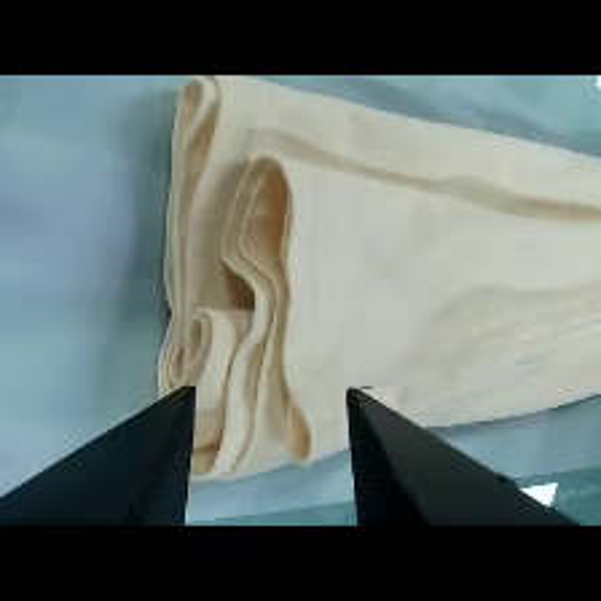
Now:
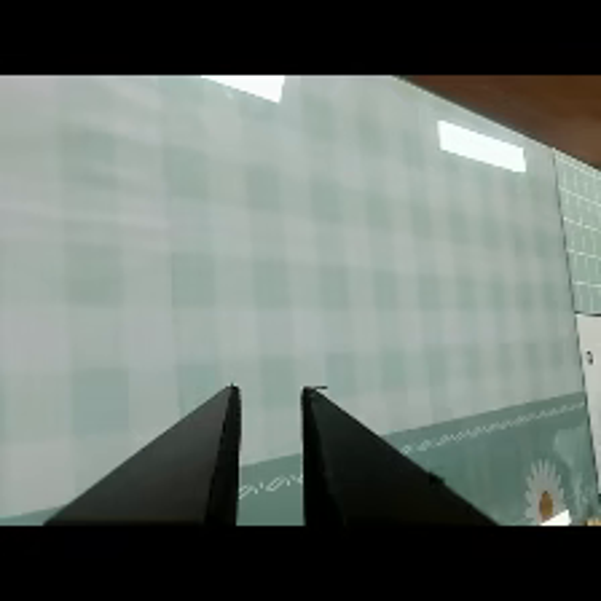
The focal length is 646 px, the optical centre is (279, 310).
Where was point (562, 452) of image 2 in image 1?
out of view
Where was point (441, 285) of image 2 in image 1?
out of view
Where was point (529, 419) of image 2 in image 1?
out of view
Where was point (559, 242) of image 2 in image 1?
out of view
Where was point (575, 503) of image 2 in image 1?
out of view
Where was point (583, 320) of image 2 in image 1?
out of view
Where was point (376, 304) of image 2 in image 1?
out of view
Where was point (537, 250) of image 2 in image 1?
out of view
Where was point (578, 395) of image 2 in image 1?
out of view
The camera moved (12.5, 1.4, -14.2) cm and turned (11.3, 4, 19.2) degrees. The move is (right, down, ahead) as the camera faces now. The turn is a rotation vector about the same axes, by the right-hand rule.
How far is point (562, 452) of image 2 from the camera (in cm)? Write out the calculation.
In image 1: out of view, so can't triangulate
Depth ≈ 84.0 cm
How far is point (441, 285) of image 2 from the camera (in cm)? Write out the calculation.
In image 1: out of view, so can't triangulate
Depth ≈ 68.5 cm
